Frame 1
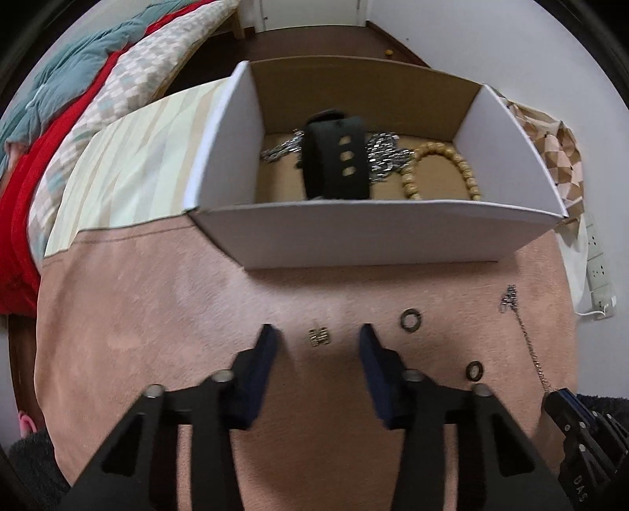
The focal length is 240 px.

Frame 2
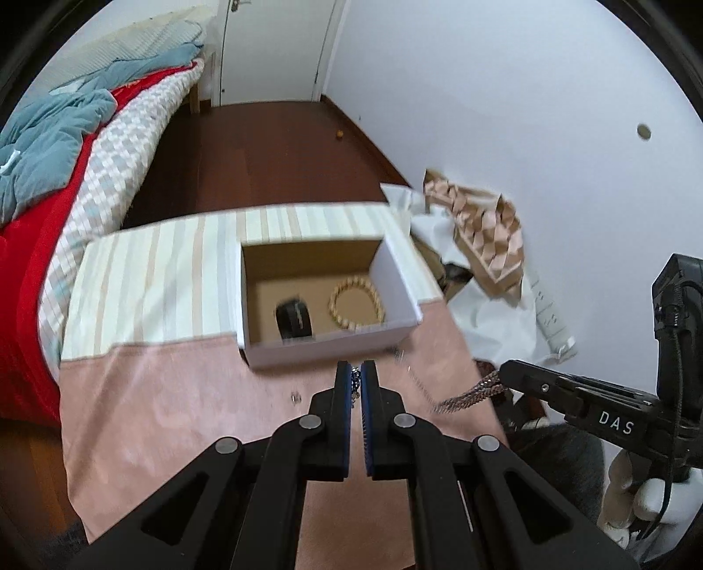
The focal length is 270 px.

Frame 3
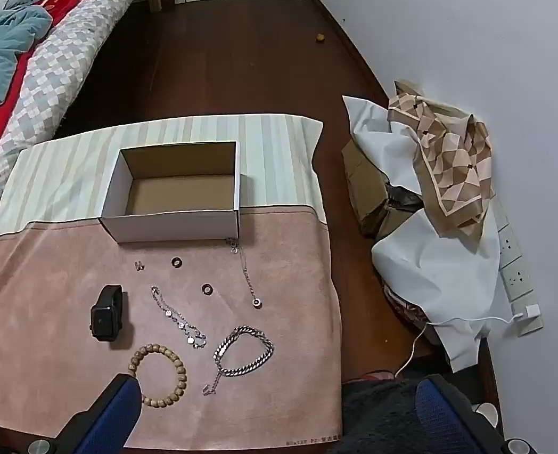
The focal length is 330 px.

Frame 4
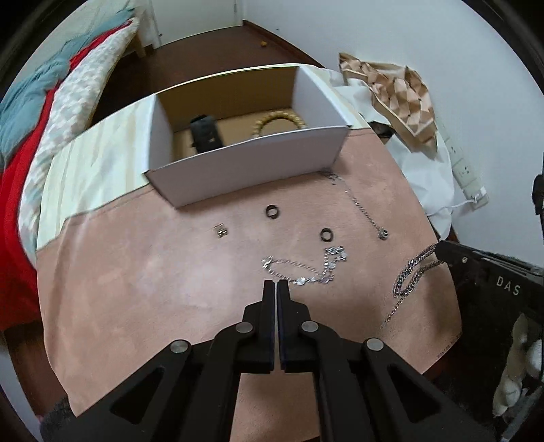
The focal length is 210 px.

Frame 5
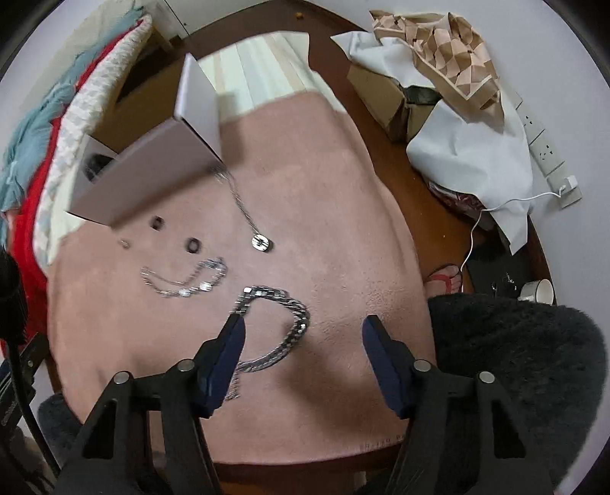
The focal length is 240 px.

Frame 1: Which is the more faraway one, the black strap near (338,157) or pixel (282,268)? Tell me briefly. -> Pixel (282,268) is the more distant one.
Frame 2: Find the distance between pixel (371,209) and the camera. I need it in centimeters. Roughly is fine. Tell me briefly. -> Maybe 47 centimeters.
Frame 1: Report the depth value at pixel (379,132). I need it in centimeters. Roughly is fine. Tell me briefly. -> 17 centimeters or so.
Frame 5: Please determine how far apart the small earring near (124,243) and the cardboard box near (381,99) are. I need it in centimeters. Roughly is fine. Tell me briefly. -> About 67 centimeters, straight-line.
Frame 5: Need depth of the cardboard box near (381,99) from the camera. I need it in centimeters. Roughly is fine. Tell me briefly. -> I'd estimate 52 centimeters.
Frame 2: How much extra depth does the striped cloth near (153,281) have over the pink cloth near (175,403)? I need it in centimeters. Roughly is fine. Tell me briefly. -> Depth difference is 6 centimeters.
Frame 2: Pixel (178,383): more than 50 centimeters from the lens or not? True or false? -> False
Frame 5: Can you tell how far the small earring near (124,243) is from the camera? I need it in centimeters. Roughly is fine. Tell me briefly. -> It's 21 centimeters away.
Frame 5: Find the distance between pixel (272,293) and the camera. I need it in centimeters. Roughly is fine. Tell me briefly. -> It's about 17 centimeters away.
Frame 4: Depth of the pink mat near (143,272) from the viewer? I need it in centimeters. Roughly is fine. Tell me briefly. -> 18 centimeters or so.
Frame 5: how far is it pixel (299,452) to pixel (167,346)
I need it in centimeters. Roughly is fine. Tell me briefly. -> Estimated: 15 centimeters.
